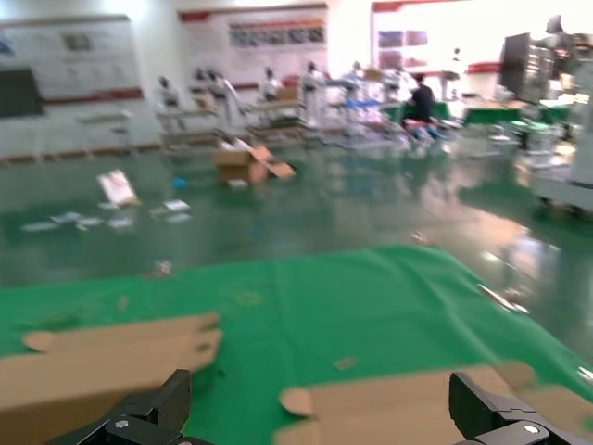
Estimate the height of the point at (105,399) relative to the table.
0.034 metres.
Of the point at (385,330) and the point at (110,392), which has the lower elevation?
The point at (385,330).
